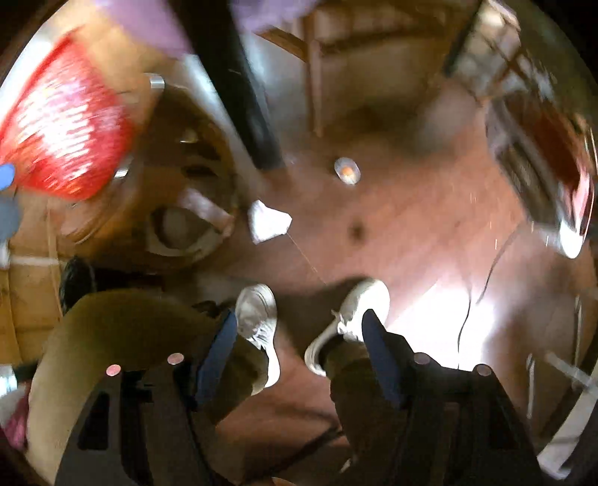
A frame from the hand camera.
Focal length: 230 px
camera depth of the point at (280, 257) (centimeters):
59
camera depth of the point at (314, 285) (centimeters):
57
camera depth of the point at (410, 394) (centimeters):
6
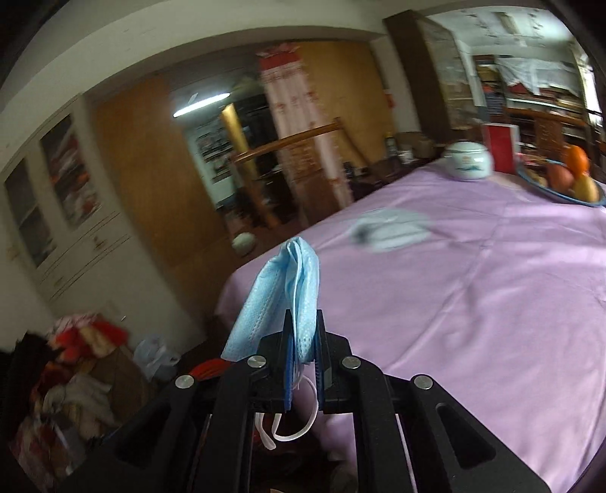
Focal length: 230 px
camera depth of the point at (146, 95) (centimeters):
102
camera depth of the point at (302, 68) (centimeters):
150
camera depth of the point at (180, 293) (centimeters):
144
